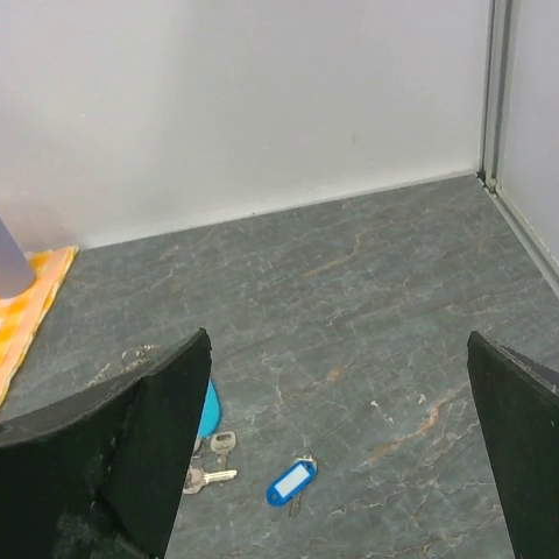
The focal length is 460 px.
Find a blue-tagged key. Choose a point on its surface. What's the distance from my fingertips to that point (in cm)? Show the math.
Where the fingertips would meet: pixel (338, 344), depth ≈ 14.9 cm
Blue-tagged key: pixel (290, 483), depth ≈ 40.4 cm
Forward = object depth − fingertip depth = 40.4 − 14.9 = 25.5 cm
Right of the fingertips ≈ -4.6 cm
Down from the fingertips ≈ 16.0 cm
Distance = √(forward² + right² + down²) = √(25.5² + (-4.6)² + 16.0²) = 30.5 cm
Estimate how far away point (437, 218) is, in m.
0.658
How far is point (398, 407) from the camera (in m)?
0.447
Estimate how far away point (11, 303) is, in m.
0.649
